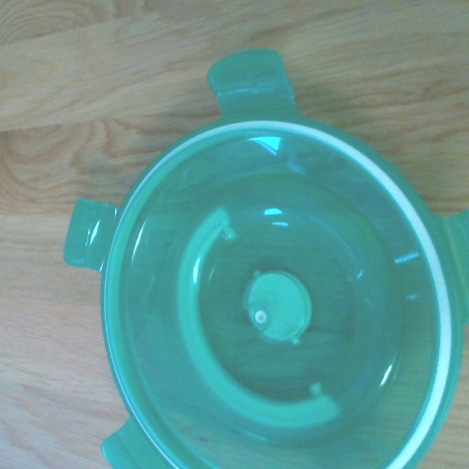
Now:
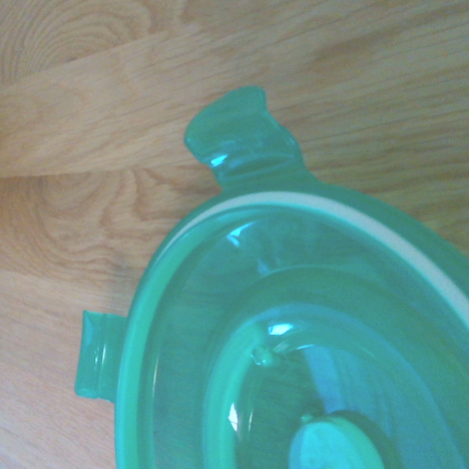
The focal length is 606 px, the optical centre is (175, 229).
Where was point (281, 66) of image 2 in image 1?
[224, 44]
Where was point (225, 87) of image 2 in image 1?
[182, 58]
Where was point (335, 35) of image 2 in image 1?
[262, 24]
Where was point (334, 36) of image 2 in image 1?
[261, 25]
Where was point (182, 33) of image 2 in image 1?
[145, 19]
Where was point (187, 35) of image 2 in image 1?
[149, 20]
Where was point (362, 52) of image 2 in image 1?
[280, 35]
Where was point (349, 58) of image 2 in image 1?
[272, 39]
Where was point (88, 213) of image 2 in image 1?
[59, 158]
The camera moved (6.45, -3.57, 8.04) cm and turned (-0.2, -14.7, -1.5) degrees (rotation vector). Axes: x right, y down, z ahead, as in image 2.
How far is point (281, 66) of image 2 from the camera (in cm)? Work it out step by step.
Same point in image 1: (224, 44)
Lens distortion: small
With the camera's turn undone = (224, 44) rotated by (0.2, 14.7, 1.5) degrees = (393, 35)
Parallax in x = 393 - 281 = 112 px
Pixels from centre = 393 - 175 = 218 px
Depth = (focal length * move right - pixels from centre * move ahead) / parallax = (606 * 6.45 - 218 * 8.04) / 112 = (3908.7 - 1752.72) / 112 = 2155.98 / 112 = 19.2 cm
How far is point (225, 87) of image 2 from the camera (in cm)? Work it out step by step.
Same point in image 1: (182, 58)
Lens distortion: small
With the camera's turn undone = (182, 58) rotated by (0.2, 14.7, 1.5) degrees = (346, 52)
Parallax in x = 346 - 225 = 121 px
Pixels from centre = 346 - 175 = 171 px
Depth = (focal length * move right - pixels from centre * move ahead) / parallax = (606 * 6.45 - 171 * 8.04) / 121 = (3908.7 - 1374.84) / 121 = 2533.86 / 121 = 20.9 cm
